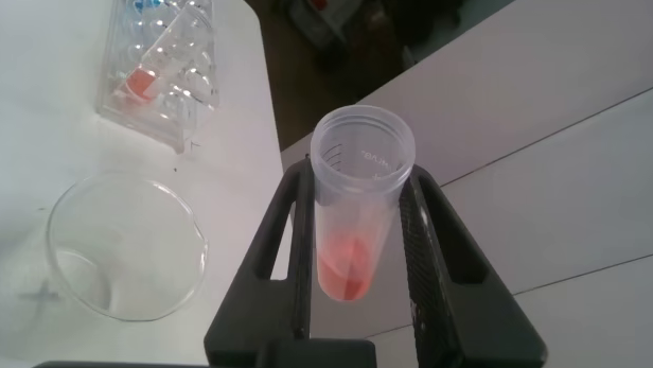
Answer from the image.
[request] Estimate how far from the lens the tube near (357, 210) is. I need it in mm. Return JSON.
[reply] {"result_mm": 119}
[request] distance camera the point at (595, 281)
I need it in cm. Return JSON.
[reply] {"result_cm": 82.5}
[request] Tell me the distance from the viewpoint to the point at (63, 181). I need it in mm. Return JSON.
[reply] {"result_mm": 254}
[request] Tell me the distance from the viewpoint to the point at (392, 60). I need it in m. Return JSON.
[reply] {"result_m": 2.939}
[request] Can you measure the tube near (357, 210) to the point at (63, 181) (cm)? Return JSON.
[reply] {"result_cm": 24.8}
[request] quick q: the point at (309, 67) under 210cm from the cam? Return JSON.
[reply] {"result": false}
